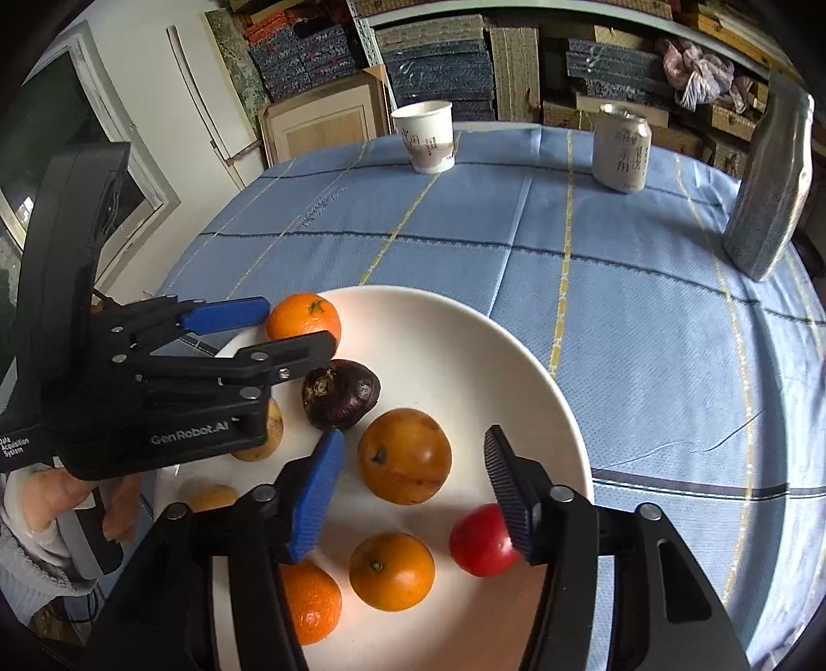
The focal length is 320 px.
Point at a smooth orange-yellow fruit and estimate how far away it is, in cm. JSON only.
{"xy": [404, 456], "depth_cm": 11.9}
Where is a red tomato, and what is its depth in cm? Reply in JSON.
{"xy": [483, 540], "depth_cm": 10.8}
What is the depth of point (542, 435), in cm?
13.4
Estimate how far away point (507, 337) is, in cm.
15.4
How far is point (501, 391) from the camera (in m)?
0.156
